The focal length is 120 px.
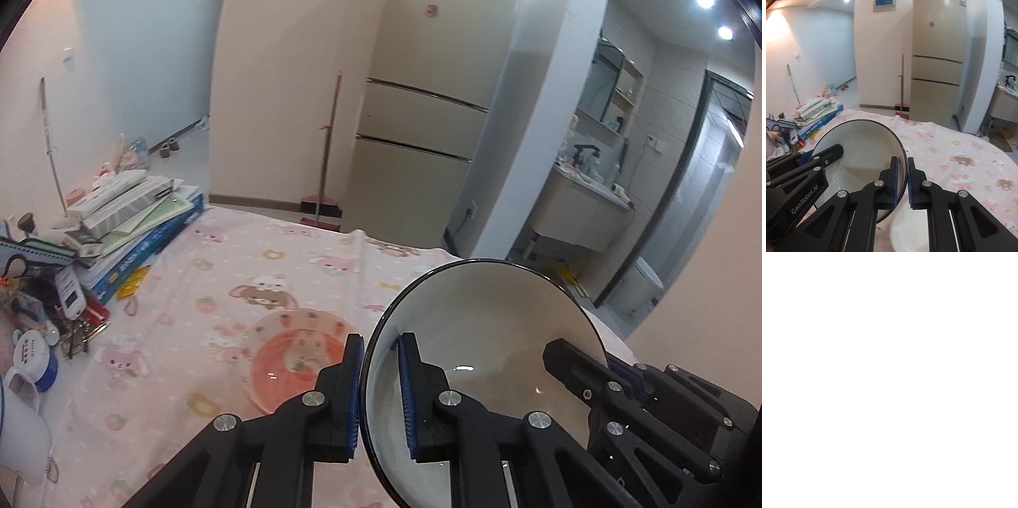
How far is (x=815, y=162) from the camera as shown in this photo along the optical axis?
0.092 m

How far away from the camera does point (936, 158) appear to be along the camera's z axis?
36.1 centimetres

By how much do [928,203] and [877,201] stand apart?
0.103 feet

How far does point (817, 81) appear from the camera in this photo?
7.301ft

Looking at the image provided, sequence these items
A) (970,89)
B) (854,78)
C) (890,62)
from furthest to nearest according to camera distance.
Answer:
(854,78)
(890,62)
(970,89)

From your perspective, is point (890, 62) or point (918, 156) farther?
point (890, 62)

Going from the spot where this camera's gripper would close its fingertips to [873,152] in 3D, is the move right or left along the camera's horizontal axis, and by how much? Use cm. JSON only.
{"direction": "left", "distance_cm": 3.2}

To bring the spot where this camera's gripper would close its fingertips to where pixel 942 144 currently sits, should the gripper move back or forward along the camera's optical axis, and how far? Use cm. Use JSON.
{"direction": "forward", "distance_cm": 28.2}

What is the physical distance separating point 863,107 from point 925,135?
182.6 cm

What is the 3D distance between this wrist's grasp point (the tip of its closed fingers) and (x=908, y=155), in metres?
0.259

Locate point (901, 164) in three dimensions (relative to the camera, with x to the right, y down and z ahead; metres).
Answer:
(0.009, 0.036, 0.110)

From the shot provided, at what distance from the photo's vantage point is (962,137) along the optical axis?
1.431ft

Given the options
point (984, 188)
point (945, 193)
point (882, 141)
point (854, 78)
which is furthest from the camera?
point (854, 78)

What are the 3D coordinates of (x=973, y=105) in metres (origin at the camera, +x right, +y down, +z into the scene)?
(0.984, -0.252, 1.176)

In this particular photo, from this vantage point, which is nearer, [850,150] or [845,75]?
[850,150]

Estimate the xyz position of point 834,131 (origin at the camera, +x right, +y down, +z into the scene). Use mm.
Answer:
(-71, 7, 134)

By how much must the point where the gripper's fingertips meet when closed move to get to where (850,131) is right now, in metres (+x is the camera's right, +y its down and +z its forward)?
(-0.061, -0.034, 0.014)

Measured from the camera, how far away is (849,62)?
3.128 m

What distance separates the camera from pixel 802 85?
1823 mm

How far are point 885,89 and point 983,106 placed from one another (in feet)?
4.701

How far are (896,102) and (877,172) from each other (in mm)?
1788

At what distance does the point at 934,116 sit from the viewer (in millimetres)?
1333

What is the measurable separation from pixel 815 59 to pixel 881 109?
1.961 m

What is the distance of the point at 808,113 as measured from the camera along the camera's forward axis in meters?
0.479

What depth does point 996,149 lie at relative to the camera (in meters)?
0.364

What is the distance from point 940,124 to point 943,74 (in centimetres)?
61.9

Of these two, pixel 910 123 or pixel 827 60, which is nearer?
pixel 910 123
